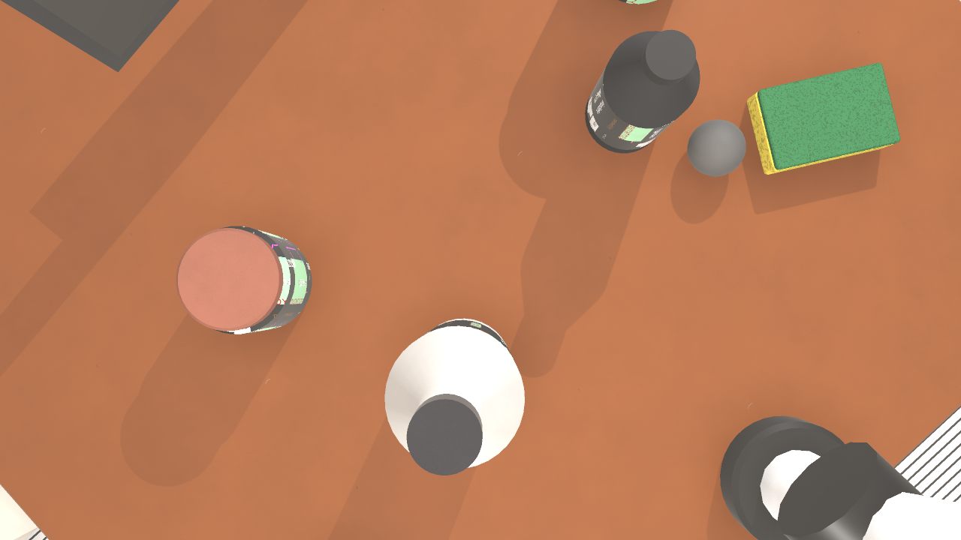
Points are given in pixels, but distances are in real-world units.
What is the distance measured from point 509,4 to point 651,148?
6.33 inches

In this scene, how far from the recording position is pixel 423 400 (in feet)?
1.125

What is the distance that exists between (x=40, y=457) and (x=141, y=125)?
271 millimetres

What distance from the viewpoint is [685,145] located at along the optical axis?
61.3 centimetres

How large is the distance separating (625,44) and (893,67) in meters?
0.259

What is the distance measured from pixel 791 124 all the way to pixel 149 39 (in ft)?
1.650

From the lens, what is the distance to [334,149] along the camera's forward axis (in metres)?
0.613

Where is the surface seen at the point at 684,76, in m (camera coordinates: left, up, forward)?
(-0.122, 0.115, 0.464)

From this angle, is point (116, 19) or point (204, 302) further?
point (204, 302)

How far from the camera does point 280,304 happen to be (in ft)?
1.749

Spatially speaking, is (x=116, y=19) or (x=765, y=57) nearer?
(x=116, y=19)

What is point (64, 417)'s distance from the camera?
0.607 meters

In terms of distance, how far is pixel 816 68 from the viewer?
0.615 m

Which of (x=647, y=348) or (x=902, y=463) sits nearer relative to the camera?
(x=647, y=348)

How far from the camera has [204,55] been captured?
61.6 cm

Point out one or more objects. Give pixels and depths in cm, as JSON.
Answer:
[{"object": "bottle", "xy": [643, 90], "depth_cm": 48.5}, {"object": "sponge", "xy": [823, 118], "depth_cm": 58.4}]

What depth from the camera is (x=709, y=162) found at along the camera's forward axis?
577mm

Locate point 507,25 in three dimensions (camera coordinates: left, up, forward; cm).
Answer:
(-2.1, 19.4, 61.6)
